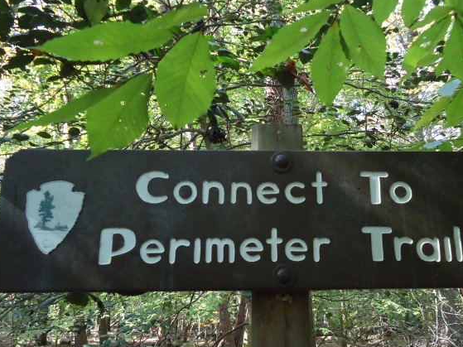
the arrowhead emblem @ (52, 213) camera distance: 48.2 centimetres
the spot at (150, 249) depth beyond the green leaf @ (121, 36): 18.1 centimetres
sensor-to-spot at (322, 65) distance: 41.3 centimetres
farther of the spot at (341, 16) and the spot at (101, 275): The spot at (101, 275)
